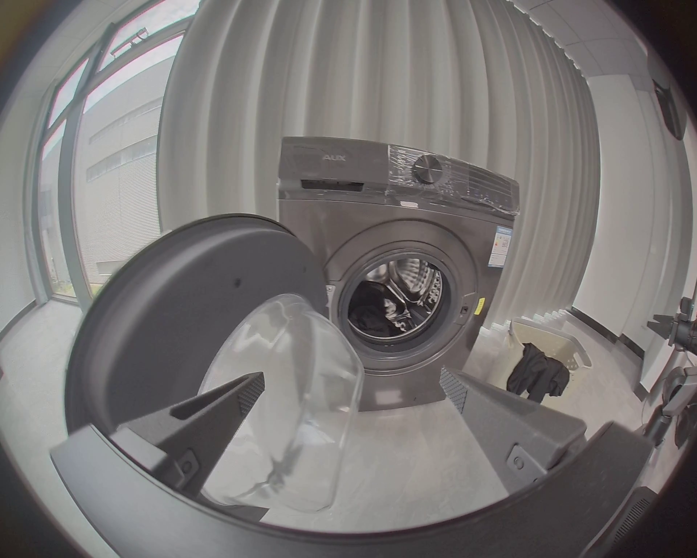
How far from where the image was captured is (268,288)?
7.14 inches

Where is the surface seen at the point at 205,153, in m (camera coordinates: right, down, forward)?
(-0.560, -0.494, 0.542)

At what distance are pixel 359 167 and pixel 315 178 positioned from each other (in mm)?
85

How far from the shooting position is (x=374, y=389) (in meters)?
0.574

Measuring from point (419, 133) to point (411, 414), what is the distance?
1.186 m

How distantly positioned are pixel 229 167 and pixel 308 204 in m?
0.556

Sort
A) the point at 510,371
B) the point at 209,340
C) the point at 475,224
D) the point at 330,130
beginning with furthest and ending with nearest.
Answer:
1. the point at 330,130
2. the point at 510,371
3. the point at 475,224
4. the point at 209,340

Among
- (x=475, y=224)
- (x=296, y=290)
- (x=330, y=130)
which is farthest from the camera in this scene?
(x=330, y=130)

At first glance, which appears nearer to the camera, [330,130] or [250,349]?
[250,349]

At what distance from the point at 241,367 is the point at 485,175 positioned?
1.846ft

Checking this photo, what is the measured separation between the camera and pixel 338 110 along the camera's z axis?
1.986ft

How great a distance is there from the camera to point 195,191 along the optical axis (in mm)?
598

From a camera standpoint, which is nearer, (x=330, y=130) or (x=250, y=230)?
(x=250, y=230)

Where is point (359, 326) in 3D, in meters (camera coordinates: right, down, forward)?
(0.042, 0.187, 0.735)

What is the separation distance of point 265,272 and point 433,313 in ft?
1.754

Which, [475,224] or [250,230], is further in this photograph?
[475,224]

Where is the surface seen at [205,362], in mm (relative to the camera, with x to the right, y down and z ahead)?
(-101, 59, 107)

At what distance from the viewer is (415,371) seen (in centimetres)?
55.7

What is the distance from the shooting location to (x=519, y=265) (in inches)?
39.51

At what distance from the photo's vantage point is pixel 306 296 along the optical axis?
28.0cm

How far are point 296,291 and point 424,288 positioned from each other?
0.689 metres

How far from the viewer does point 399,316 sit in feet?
2.728

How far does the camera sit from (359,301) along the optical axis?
2.629 feet
